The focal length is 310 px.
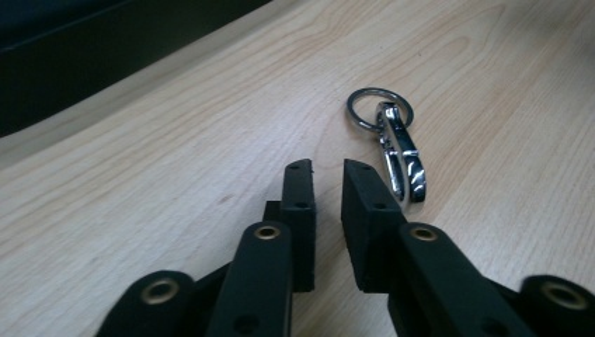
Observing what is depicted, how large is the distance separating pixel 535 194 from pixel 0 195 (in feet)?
0.67

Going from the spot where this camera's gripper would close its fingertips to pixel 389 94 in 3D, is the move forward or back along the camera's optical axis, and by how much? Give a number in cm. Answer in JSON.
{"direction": "forward", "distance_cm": 3.1}

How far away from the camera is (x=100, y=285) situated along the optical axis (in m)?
0.10

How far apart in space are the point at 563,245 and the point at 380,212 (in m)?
0.10

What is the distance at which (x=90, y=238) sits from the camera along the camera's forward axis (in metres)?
0.10

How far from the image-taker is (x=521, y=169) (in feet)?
0.43

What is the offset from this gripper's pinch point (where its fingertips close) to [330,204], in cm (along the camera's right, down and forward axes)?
(0.3, 0.6, 0.3)

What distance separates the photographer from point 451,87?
0.15 meters

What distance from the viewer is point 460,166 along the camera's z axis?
130mm

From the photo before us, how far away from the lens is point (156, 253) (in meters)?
0.10

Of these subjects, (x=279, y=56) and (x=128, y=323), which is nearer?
(x=128, y=323)

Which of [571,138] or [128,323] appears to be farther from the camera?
[571,138]

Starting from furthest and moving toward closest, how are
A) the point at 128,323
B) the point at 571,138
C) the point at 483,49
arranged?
1. the point at 483,49
2. the point at 571,138
3. the point at 128,323

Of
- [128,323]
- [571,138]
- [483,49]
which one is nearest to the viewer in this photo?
[128,323]

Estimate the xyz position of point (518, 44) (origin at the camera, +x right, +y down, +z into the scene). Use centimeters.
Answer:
(12.9, -7.3, 17.6)

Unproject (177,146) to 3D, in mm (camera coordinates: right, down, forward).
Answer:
(-49, -9, 123)

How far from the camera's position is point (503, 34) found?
0.18m

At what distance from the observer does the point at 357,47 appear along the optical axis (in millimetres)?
162

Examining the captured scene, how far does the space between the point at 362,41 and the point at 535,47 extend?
4.11 inches

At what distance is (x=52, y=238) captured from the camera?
0.10 meters

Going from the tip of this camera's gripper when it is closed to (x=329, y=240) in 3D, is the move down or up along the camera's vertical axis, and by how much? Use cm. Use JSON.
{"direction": "down", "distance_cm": 1.8}

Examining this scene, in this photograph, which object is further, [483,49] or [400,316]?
[483,49]

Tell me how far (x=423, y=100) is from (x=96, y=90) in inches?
5.87

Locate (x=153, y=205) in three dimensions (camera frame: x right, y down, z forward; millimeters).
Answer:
(-52, 13, 110)

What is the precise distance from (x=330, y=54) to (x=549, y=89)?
0.12 m

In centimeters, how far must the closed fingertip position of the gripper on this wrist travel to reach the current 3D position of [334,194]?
0.7

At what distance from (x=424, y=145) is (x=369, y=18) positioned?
8.8cm
